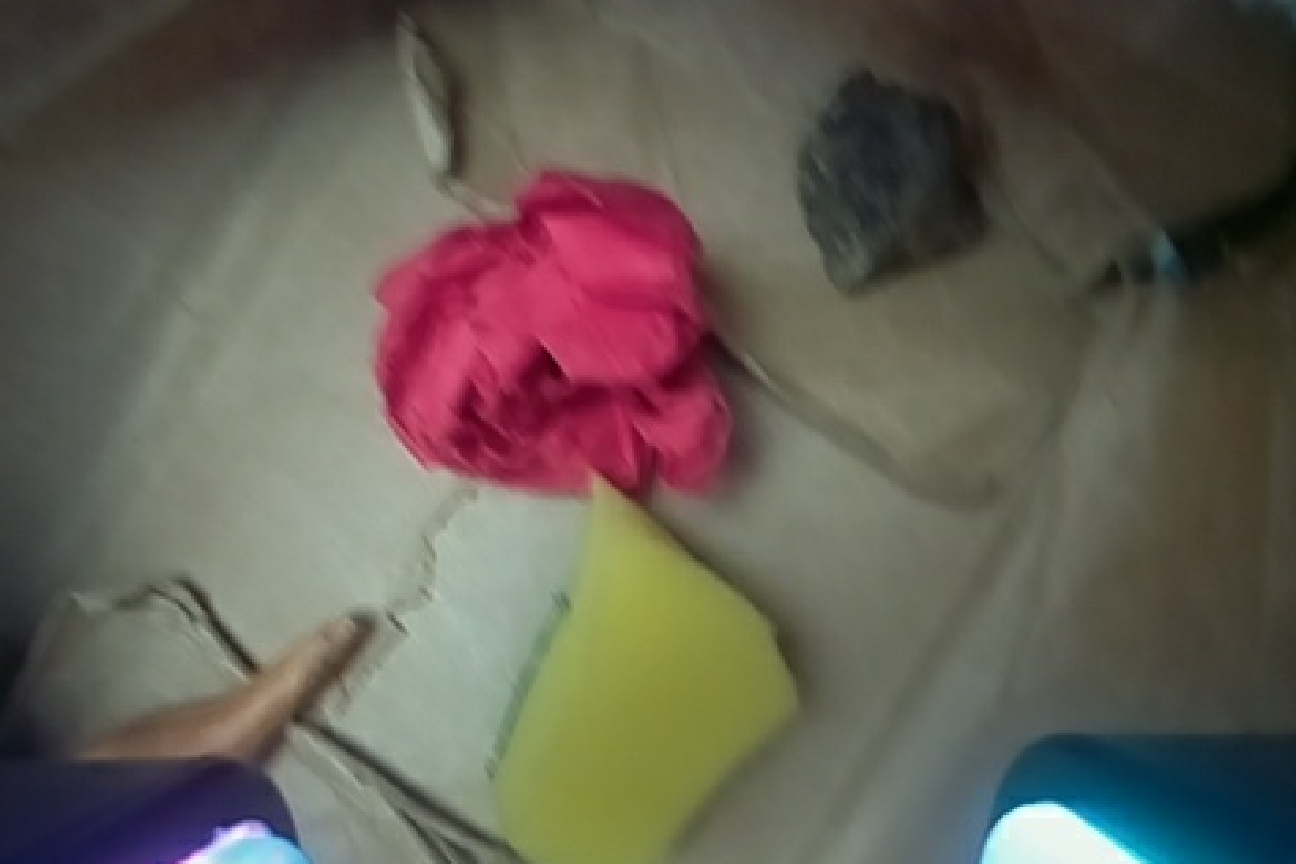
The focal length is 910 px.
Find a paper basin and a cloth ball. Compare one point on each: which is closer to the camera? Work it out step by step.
Paper basin: at (113, 326), depth ≈ 18.5 cm
Cloth ball: at (559, 332), depth ≈ 12.6 cm
Compare the depths: 12.6 < 18.5
Answer: cloth ball
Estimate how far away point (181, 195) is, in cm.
18.6
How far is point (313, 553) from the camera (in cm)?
18.1
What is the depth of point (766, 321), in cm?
17.1
